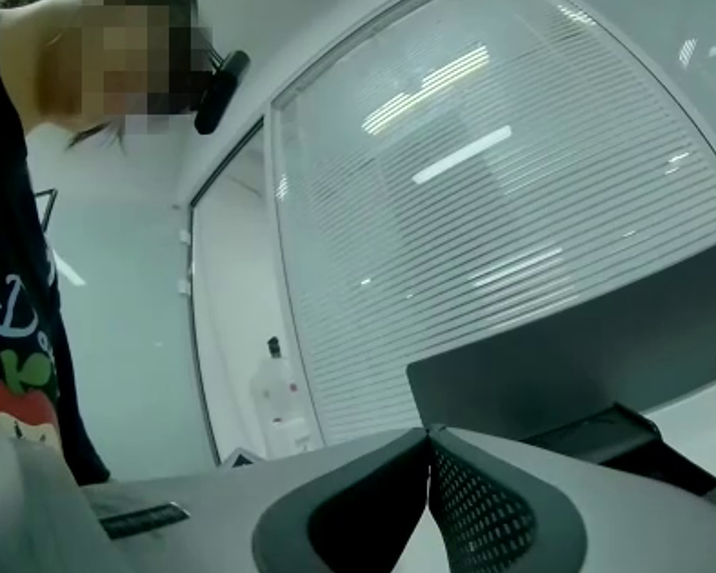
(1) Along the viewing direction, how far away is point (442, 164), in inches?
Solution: 25.6 inches
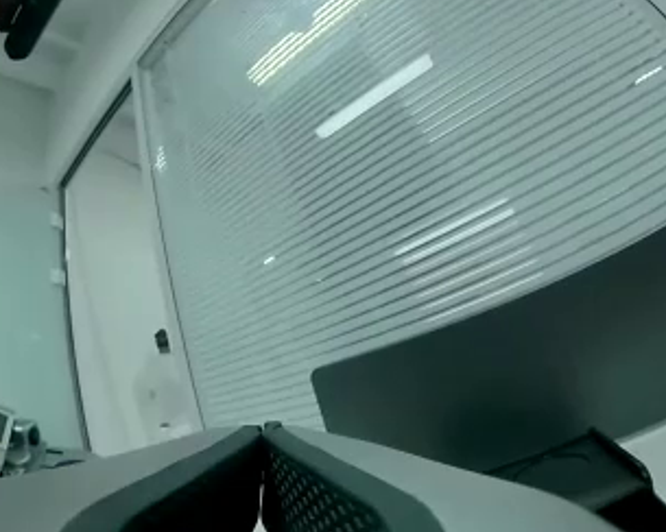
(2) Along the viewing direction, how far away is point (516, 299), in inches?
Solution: 17.4 inches
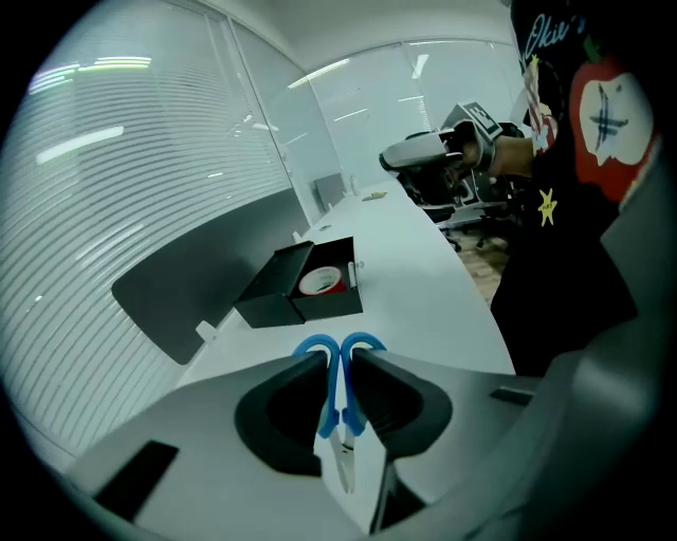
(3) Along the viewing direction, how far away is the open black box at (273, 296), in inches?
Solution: 10.5 inches
